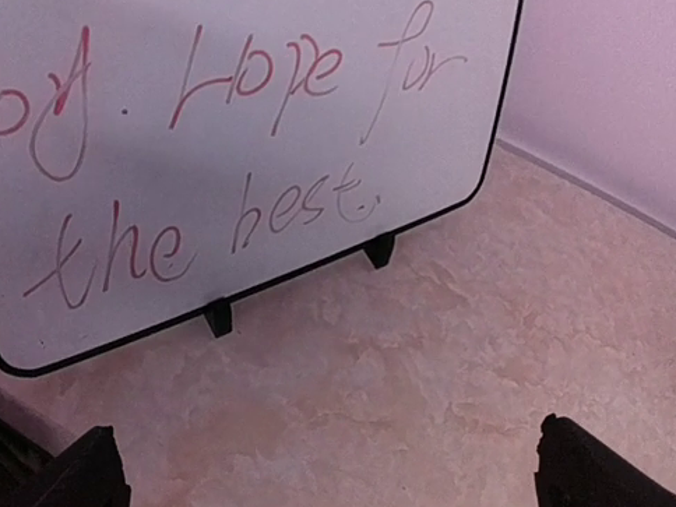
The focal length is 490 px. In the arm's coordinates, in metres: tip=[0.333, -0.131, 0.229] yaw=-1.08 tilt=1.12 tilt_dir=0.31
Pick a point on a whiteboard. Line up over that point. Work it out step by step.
Whiteboard: pixel (175, 88)
Going straight down, the gripper lands at: (203, 496)
Offset right in the image: about -0.053 m
Offset up in the image: about 0.167 m
Image right, in the arm's axes = (cos(yaw), sin(yaw)) = (cos(-1.08), sin(-1.08)) = (0.471, -0.882)
Image up, in the arm's axes = (-sin(yaw), cos(yaw)) = (0.882, 0.471)
Move = offset right * image right + offset up * image up = -0.053 * (0.471, -0.882) + 0.167 * (0.882, 0.471) = (0.122, 0.125) m
Target = tip + move = (0.333, -0.131) + (0.122, 0.125) = (0.455, -0.006) m
Length of the move = sqrt(0.122^2 + 0.125^2) = 0.175 m
Lined up before the move (within 0.02 m)? 0.175 >= 0.02, so no
